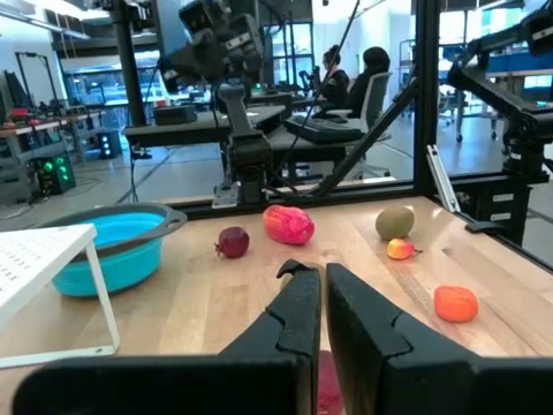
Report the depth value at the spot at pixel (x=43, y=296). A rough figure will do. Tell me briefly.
The camera is 51 cm from the spot at pixel (x=43, y=296).
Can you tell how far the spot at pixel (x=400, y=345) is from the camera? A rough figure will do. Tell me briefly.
The depth is 6 cm.
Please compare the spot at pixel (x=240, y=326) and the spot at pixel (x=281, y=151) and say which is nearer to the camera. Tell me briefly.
The spot at pixel (x=240, y=326), by the look of it.
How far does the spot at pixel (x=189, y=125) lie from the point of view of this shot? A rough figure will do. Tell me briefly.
It's 121 cm away.
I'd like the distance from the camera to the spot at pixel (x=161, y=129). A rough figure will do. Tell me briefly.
The depth is 121 cm.
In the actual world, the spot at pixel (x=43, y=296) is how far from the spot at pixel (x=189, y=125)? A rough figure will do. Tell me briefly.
My estimate is 80 cm.
